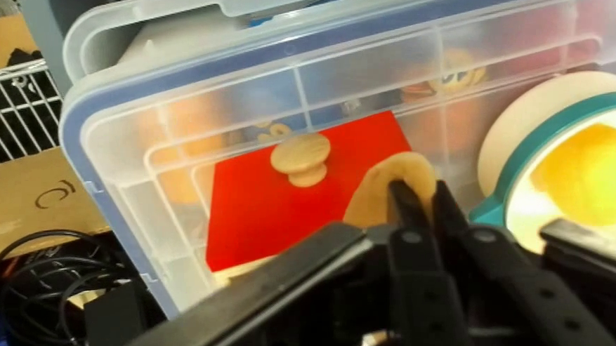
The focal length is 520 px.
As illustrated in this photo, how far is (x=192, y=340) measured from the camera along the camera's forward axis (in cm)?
9.2

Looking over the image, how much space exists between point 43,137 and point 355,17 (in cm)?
55.9

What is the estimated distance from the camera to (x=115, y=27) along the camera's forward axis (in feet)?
1.211

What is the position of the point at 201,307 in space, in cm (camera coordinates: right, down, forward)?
(-2.1, 2.6, 10.2)

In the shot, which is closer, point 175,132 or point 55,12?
point 175,132

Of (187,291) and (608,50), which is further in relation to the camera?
(187,291)

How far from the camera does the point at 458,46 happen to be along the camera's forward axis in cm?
30.9

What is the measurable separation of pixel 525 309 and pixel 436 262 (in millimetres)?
25

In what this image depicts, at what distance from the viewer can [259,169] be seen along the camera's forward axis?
0.302m

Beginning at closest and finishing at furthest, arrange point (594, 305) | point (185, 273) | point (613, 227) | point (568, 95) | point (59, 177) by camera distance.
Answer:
point (594, 305)
point (568, 95)
point (613, 227)
point (185, 273)
point (59, 177)

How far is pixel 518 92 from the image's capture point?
1.093ft

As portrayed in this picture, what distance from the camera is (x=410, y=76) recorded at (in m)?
0.316

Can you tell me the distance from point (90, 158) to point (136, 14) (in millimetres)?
97

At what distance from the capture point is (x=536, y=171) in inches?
12.79

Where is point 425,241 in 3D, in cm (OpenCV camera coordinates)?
(2.9, 1.7, 12.5)

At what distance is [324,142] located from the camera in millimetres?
268

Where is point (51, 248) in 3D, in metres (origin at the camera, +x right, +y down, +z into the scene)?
(-0.260, 0.077, 0.540)

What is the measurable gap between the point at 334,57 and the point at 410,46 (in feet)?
0.152

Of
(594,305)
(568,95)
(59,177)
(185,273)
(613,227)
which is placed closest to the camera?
(594,305)

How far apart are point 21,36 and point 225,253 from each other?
0.957 meters

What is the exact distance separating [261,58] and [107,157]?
0.112 metres

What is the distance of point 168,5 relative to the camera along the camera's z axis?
336 mm

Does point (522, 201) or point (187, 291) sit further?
point (187, 291)
